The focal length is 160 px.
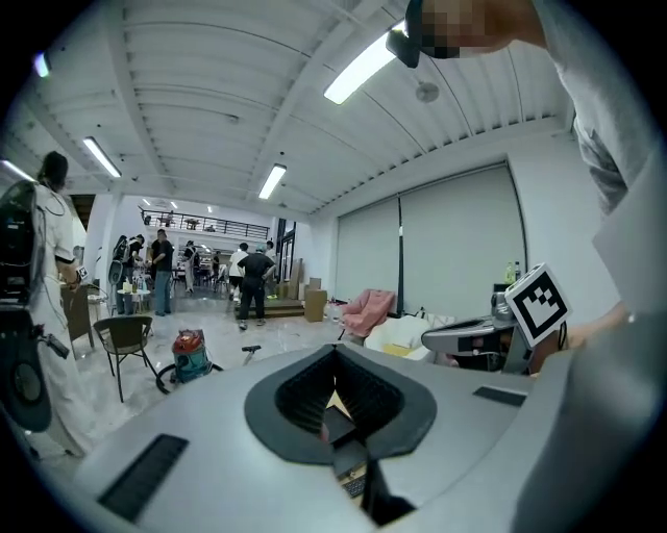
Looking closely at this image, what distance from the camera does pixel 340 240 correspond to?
3.855m

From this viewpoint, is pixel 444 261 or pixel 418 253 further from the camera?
pixel 418 253

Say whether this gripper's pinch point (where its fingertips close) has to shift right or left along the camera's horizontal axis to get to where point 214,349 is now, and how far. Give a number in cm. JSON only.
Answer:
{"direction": "left", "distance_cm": 154.3}

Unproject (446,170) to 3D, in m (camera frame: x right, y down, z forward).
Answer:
(1.606, -1.380, 1.697)

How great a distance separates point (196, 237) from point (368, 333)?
596.6cm

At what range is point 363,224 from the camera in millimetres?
3271

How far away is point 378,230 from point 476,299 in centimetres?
199.0

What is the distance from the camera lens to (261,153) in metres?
1.872

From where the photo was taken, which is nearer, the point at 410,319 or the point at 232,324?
the point at 410,319

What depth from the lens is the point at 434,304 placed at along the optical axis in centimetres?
201.0

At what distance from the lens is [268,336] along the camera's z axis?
2.391m

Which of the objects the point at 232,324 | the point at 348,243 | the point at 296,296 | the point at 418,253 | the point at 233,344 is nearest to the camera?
the point at 233,344

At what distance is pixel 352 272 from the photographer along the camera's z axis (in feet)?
11.218

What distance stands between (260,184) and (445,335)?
141.51 inches

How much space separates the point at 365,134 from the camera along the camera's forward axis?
5.518 feet

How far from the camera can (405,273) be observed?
2.423 m

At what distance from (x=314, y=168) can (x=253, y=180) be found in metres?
1.222

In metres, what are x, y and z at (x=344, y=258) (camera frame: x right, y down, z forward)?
(0.306, -0.238, 3.685)

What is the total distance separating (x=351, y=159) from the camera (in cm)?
221.7

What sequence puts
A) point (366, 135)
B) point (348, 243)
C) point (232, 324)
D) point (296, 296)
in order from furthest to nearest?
point (296, 296), point (348, 243), point (232, 324), point (366, 135)

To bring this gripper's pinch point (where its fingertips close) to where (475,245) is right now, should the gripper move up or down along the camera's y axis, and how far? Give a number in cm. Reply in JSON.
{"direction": "up", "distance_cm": 35.7}

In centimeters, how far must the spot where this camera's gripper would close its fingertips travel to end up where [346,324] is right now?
241.1

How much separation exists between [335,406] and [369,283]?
262.5cm

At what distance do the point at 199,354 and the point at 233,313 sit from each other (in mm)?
2581

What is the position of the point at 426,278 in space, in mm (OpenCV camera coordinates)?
(1415, 144, 2131)

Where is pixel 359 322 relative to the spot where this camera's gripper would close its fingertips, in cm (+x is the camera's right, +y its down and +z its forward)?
(38.4, 70.8, 204.4)

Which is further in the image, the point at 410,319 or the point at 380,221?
the point at 380,221
